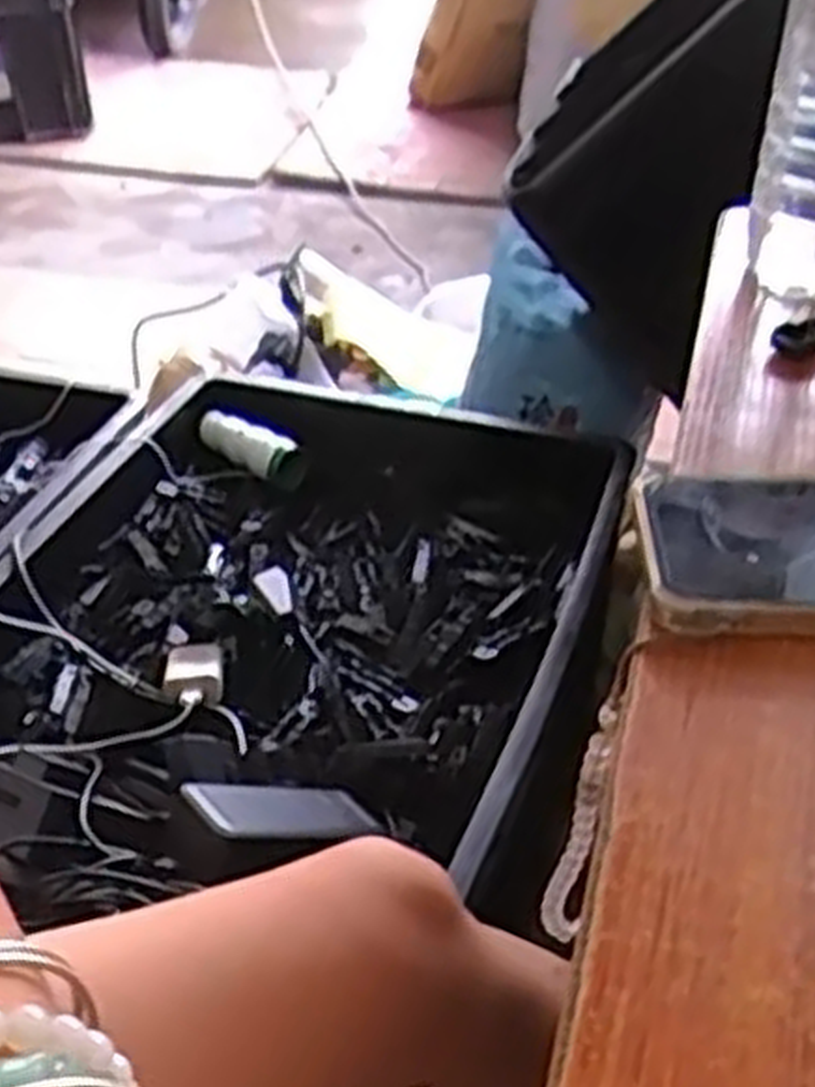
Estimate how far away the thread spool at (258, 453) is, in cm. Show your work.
Edge pixels: (198, 425), (303, 470)
Physical span ≈ 10.2 cm
Span in pixels = √((303 - 198)² + (470 - 425)²) = 114 px
Focal length ≈ 1260 px
Depth = focal length × physical span / span in pixels = 1260 × 10.2 / 114 = 112.7 cm
